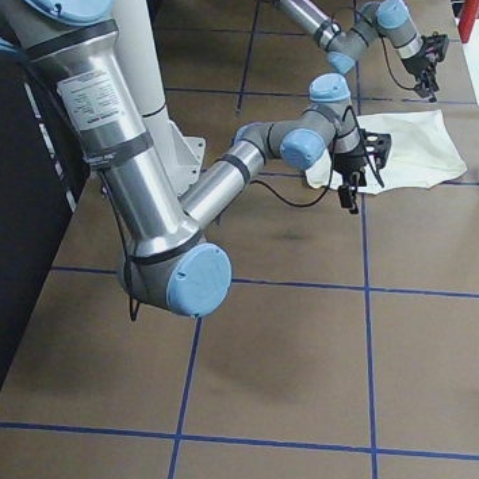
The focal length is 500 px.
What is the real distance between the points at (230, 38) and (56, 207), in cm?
101.9
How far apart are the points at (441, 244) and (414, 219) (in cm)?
10.8
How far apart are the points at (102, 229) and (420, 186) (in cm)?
90.1
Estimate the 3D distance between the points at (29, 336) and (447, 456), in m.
0.95
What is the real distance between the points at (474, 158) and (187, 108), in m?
0.93
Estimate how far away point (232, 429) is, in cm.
102.9
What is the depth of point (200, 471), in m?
0.98
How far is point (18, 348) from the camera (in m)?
1.15
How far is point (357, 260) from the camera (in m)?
1.28
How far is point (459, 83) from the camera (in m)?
1.76
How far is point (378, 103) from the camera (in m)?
1.69
